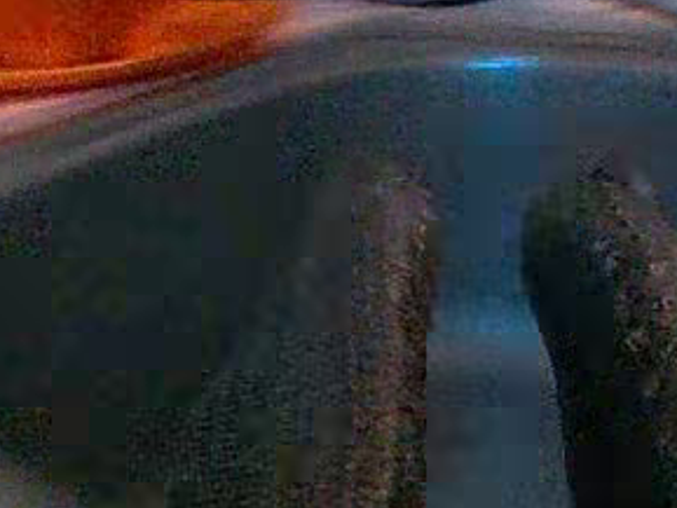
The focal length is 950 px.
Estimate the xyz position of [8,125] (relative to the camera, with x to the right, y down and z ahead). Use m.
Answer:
(-0.136, -0.054, 0.400)

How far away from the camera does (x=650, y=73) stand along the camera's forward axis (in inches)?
16.83

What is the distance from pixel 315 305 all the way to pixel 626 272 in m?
0.026

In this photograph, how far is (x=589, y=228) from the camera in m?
0.084

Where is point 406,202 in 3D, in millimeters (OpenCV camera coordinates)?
(6, -5, 90)

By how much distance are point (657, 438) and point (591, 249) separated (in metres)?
0.021

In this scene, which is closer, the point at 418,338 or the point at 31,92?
the point at 418,338

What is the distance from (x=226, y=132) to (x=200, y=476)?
1.164ft

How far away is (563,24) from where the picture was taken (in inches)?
19.57

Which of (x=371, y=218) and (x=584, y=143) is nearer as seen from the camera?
(x=371, y=218)

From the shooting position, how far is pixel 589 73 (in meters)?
0.441

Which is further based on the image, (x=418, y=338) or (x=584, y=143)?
(x=584, y=143)

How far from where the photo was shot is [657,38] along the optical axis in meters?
0.456

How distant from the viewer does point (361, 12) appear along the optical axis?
55.7 cm

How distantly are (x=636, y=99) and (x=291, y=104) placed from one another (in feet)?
0.535

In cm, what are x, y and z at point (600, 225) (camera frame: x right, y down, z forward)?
(2.4, -0.2, 8.4)

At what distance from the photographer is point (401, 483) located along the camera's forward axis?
2.49 inches

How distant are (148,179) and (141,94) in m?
0.070

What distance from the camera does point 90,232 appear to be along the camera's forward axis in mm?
358

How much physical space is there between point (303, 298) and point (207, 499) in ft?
0.054

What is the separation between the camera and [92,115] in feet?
1.338
